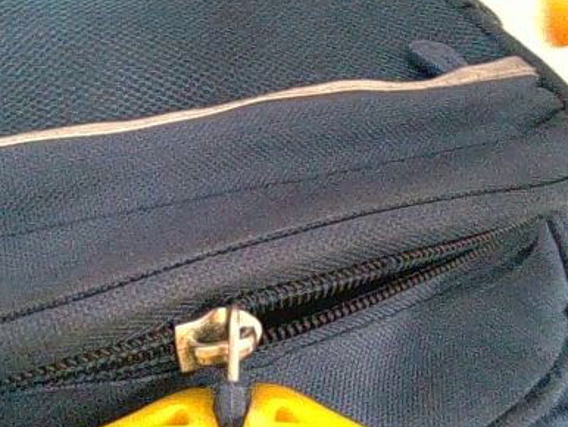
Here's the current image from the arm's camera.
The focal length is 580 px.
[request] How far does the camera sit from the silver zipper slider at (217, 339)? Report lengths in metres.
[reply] 0.090 m.
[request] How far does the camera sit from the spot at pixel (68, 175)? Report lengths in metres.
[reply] 0.099 m.
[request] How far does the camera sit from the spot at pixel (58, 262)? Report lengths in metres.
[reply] 0.090 m.
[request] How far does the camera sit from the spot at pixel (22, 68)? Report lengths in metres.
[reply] 0.110 m.
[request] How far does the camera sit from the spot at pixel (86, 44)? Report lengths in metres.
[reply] 0.118 m.
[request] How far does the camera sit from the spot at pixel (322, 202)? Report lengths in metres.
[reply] 0.108 m.
